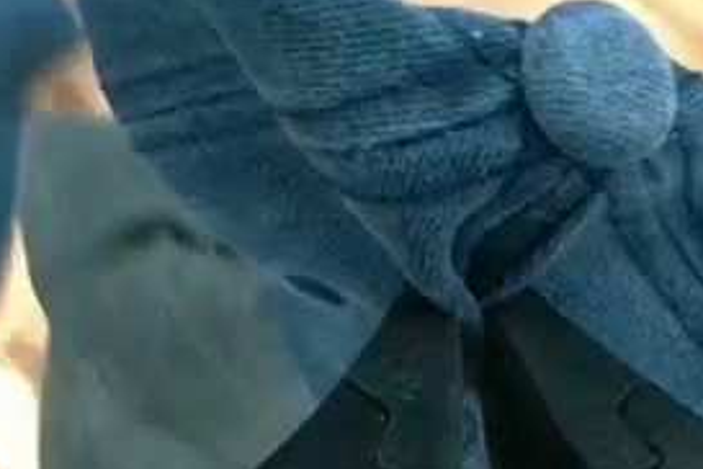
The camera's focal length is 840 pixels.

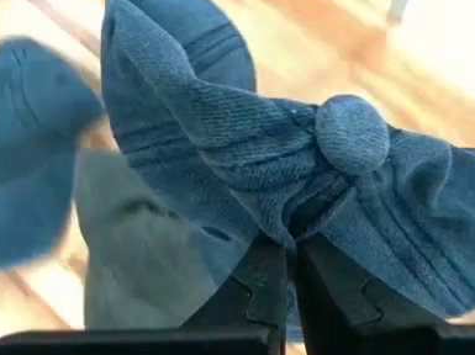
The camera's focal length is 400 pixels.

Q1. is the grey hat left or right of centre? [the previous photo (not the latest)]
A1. left

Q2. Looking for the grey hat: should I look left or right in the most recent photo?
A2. left

